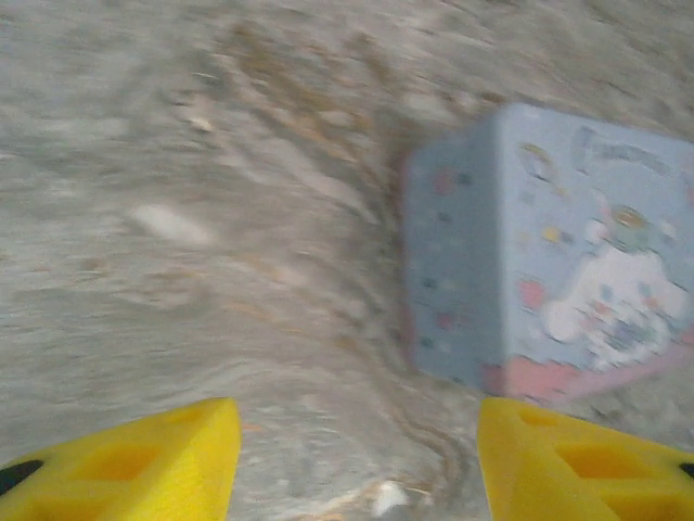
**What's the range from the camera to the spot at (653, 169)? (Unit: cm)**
22.4 cm

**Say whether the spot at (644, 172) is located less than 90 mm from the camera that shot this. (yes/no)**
no

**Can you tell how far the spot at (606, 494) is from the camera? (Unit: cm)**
5.7 cm

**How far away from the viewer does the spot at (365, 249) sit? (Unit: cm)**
22.5 cm

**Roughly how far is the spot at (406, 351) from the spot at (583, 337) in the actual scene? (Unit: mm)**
89 mm

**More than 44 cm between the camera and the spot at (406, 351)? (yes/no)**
no

